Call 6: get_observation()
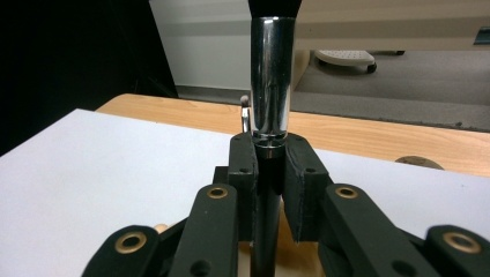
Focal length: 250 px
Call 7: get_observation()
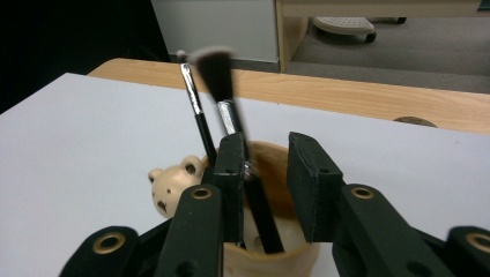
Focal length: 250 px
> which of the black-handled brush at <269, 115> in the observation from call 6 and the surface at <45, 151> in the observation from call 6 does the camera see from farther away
surface at <45, 151> in the observation from call 6
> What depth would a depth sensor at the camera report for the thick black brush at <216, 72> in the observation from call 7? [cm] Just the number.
13.2
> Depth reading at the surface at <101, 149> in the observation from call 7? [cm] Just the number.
29.0
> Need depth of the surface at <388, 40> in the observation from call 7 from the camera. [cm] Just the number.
157.3
